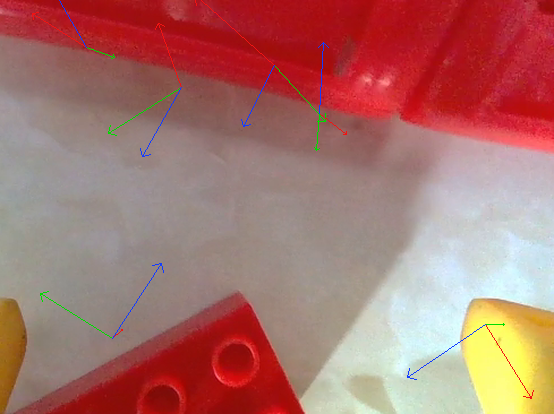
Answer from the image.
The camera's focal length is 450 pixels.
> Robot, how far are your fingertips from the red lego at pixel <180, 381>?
0.7 inches
